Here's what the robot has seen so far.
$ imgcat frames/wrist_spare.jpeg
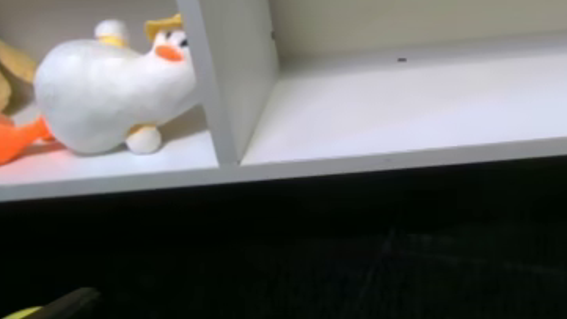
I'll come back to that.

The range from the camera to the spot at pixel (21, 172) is 36.6 centimeters.
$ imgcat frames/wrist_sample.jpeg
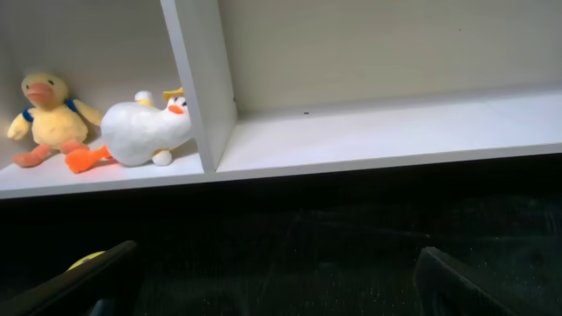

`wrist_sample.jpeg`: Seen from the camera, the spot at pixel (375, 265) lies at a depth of 29.0 centimeters.
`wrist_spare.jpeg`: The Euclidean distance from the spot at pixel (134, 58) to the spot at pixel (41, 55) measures 18.6 centimeters.
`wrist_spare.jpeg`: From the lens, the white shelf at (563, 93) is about 32.8 centimeters away.
